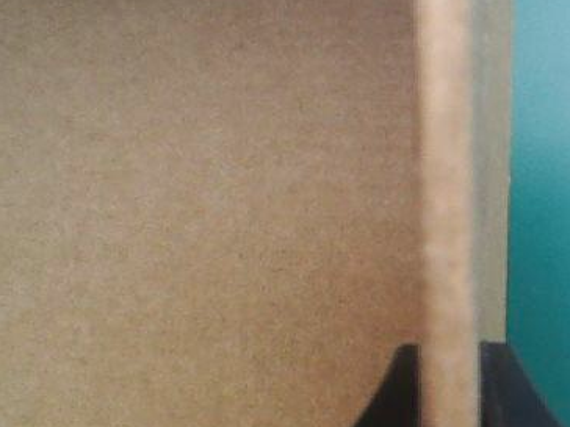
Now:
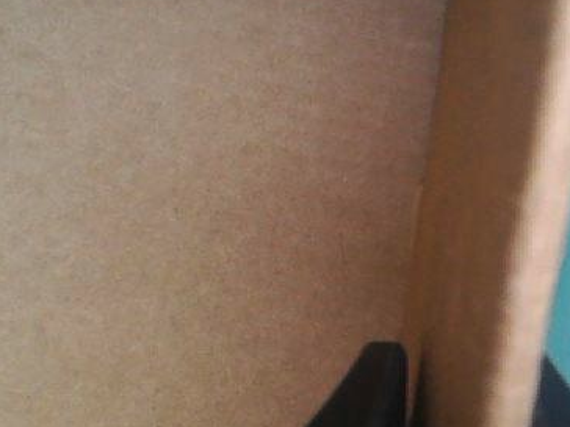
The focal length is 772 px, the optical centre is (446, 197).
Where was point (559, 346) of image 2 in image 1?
out of view
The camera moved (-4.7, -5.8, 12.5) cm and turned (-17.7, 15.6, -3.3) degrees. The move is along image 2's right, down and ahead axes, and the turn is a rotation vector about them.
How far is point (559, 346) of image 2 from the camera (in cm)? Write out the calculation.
Match in image 1: out of view, so can't triangulate
Depth by eye ≈ 17.1 cm
